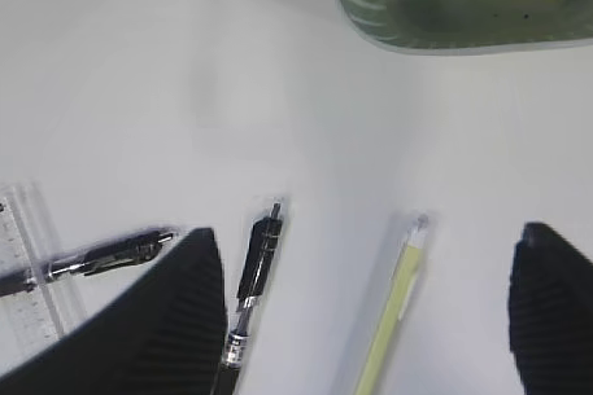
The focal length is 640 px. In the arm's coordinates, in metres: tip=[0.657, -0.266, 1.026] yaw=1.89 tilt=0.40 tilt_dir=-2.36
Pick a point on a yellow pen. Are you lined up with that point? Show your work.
Yellow pen: at (405, 277)
Spot straight below the gripper: (432, 126)
Error right in the image ≈ -0.014 m
Error up in the image ≈ -0.080 m
Image right, in the arm's axes = (cos(yaw), sin(yaw)) = (cos(1.89), sin(1.89)) = (-0.314, 0.949)
Image up, in the arm's axes = (-sin(yaw), cos(yaw)) = (-0.949, -0.314)
Move = error right * image right + error up * image up = -0.014 * (-0.314, 0.949) + (-0.080) * (-0.949, -0.314) = (0.080, 0.012) m
Target = tip + move = (0.657, -0.266) + (0.080, 0.012) = (0.737, -0.254) m
Length of the move = sqrt(0.080^2 + 0.012^2) = 0.081 m
Lined up (within 0.02 m)? 0.081 >= 0.02, so no
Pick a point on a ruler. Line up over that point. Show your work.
Ruler: at (16, 232)
Spot straight below the gripper: (432, 126)
Error right in the image ≈ -0.252 m
Error up in the image ≈ -0.066 m
Image right, in the arm's axes = (cos(yaw), sin(yaw)) = (cos(1.89), sin(1.89)) = (-0.314, 0.949)
Image up, in the arm's axes = (-sin(yaw), cos(yaw)) = (-0.949, -0.314)
Move = error right * image right + error up * image up = -0.252 * (-0.314, 0.949) + (-0.066) * (-0.949, -0.314) = (0.142, -0.218) m
Target = tip + move = (0.657, -0.266) + (0.142, -0.218) = (0.799, -0.484) m
Length of the move = sqrt(0.142^2 + (-0.218)^2) = 0.260 m
Already lined up (within 0.02 m)? 0.260 >= 0.02, so no
